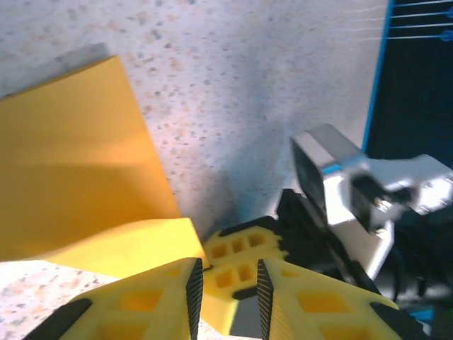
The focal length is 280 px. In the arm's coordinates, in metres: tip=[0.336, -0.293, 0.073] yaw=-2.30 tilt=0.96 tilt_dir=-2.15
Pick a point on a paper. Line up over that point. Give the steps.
Paper: pixel (70, 163)
Going straight down, the gripper lands at: (126, 219)
Error right in the image: about -0.017 m
Error up in the image: about 0.031 m
Image right, in the arm's axes = (cos(yaw), sin(yaw)) = (cos(-2.30), sin(-2.30)) = (-0.666, -0.746)
Image up, in the arm's axes = (-sin(yaw), cos(yaw)) = (0.746, -0.666)
Move = error right * image right + error up * image up = -0.017 * (-0.666, -0.746) + 0.031 * (0.746, -0.666) = (0.034, -0.008) m
Target = tip + move = (0.336, -0.293) + (0.034, -0.008) = (0.370, -0.301) m
Distance to move = sqrt(0.034^2 + (-0.008)^2) = 0.035 m
Already lined up (within 0.02 m)? 0.035 >= 0.02, so no
